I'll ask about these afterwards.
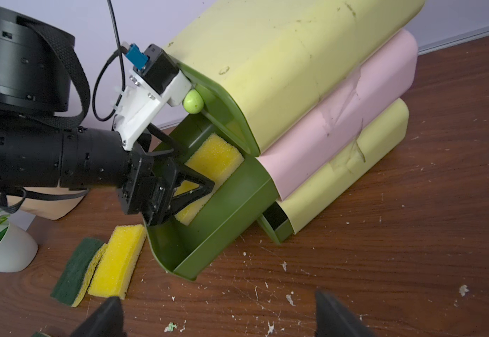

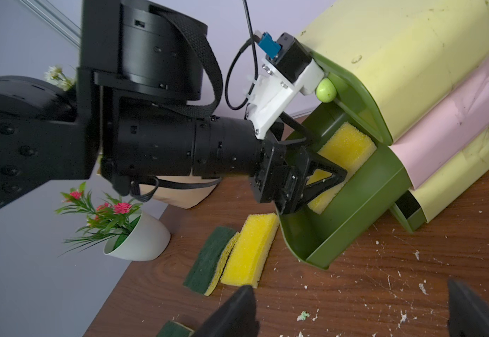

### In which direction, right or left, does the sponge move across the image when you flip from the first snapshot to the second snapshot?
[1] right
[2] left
1

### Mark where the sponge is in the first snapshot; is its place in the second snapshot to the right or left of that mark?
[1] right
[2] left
1

